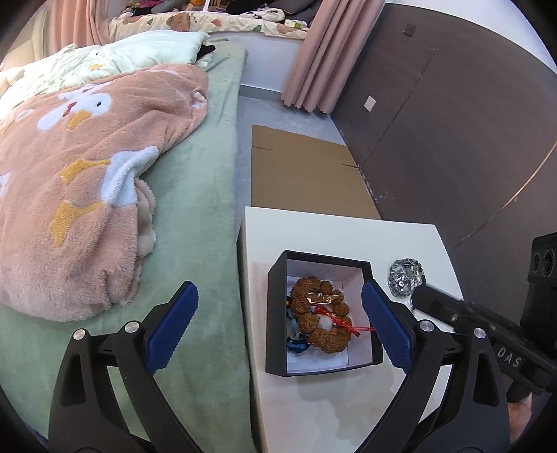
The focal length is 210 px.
camera distance: the worktop @ column 334, row 240 less than the black box @ column 275, row 314?
A: Yes B: No
B: No
Which is farther away in this picture, the bed @ column 195, row 223 or the surface at column 318, row 204?
A: the surface at column 318, row 204 B: the bed @ column 195, row 223
A: the surface at column 318, row 204
Let me know the depth of the surface at column 425, row 71.
A: 14.3 cm B: 68.7 cm C: 31.4 cm
B: 68.7 cm
how far the surface at column 381, row 88 from the bed @ column 195, row 223
A: 66.5 cm B: 137.9 cm C: 285.8 cm D: 592.5 cm
B: 137.9 cm
Estimate the camera's range to the surface at column 422, row 68.
A: 32.9 cm B: 69.7 cm
B: 69.7 cm
How far back from the lens is the surface at column 241, row 255?
A: 39.5 cm B: 27.2 cm C: 57.3 cm D: 83.3 cm
B: 27.2 cm
How far from the camera would you say the surface at column 381, row 88 is?
A: 104.1 cm B: 49.3 cm
A: 104.1 cm
camera to the surface at column 360, row 221 distance pls
A: 63.5 cm B: 34.9 cm
B: 34.9 cm
